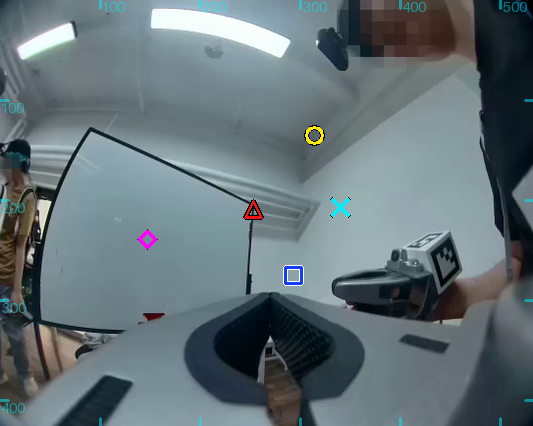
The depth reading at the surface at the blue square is 2.0m.
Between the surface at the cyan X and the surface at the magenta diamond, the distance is 1.7m.
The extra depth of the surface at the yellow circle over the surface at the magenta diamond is 1.7m.
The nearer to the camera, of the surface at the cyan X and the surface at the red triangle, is the surface at the red triangle.
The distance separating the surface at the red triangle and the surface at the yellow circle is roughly 1.9m.
